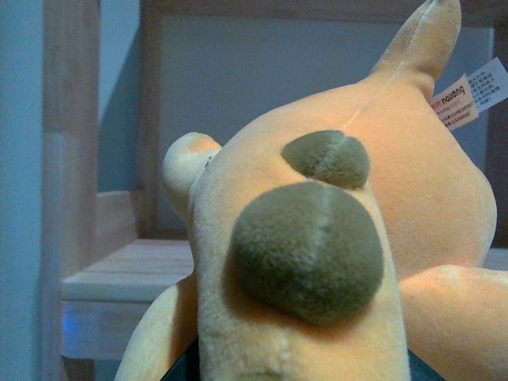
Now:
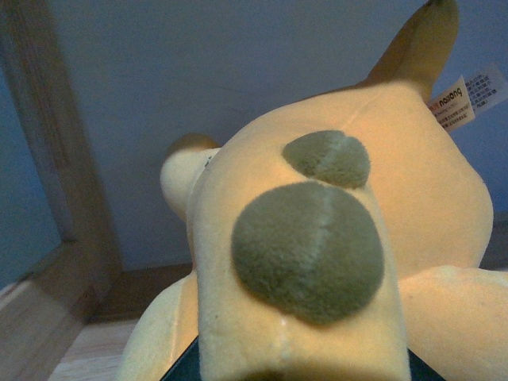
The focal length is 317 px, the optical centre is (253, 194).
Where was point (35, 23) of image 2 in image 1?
[152, 72]
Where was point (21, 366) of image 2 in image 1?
[117, 228]
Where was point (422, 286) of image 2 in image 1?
moved
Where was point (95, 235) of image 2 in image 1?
[149, 192]
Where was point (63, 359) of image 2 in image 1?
[127, 244]
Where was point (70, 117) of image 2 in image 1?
[153, 122]
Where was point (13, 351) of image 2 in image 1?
[117, 218]
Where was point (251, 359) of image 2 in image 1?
moved
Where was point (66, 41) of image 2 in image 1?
[162, 84]
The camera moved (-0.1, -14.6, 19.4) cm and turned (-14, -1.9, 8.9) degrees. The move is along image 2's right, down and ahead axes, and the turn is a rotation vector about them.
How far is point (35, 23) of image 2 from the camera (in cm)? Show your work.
In image 1: (152, 72)
Lens distortion: small
Corrected for the turn = (152, 72) rotated by (14, 1.9, -8.9) degrees = (125, -6)
Shift in x = 125 - 35 = 90 px
Pixels from centre = 125 - 253 = -128 px
Depth = (focal length * move right - pixels from centre * move ahead) / shift = (317 * (-0.1) - (-128) * 19.4) / 90 = (-31.7 - (-2483.2)) / 90 = 2451.5 / 90 = 27.2 cm
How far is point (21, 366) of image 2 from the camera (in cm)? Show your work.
In image 1: (117, 228)
Lens distortion: small
Corrected for the turn = (117, 228) rotated by (14, 1.9, -8.9) degrees = (131, 170)
Shift in y = 170 - 366 = -196 px
Pixels from centre = 170 - 194 = -24 px
Depth = (focal length * move down - pixels from centre * move ahead) / shift = (317 * (-14.6) - (-24) * 19.4) / (-196) = (-4628.2 - (-465.6)) / (-196) = -4162.6 / (-196) = 21.2 cm
